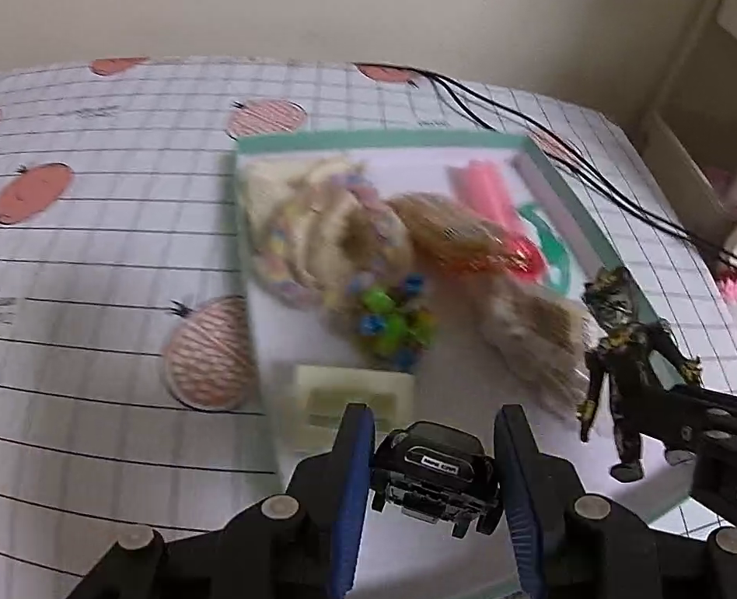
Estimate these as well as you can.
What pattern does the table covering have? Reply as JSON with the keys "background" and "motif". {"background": "white with dark grid lines", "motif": "pinkish-red fruit shapes"}
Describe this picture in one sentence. A black gripper holds a small dark toy vehicle above a shallow white box with a green rim, which contains assorted small items and sits on a patterned table covering.
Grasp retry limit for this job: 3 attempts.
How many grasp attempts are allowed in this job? The job allows 3 grasp attempts.
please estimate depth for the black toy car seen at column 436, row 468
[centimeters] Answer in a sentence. Measured from the camera, the black toy car seen at column 436, row 468 is 10.6 cm away.
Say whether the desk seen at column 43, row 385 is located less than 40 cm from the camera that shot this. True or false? True.
